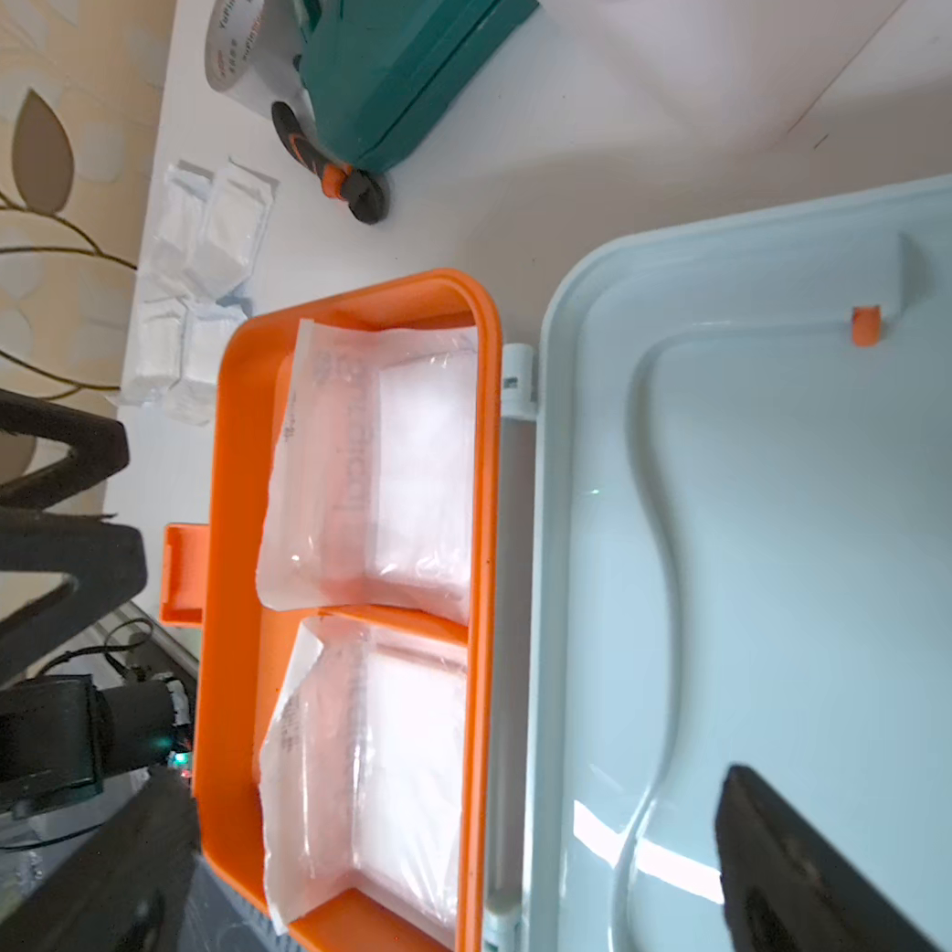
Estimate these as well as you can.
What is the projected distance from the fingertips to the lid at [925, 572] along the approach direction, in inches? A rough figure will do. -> 2 in ahead.
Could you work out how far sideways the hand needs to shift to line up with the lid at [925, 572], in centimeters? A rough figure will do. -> About 11 cm to the right, I think.
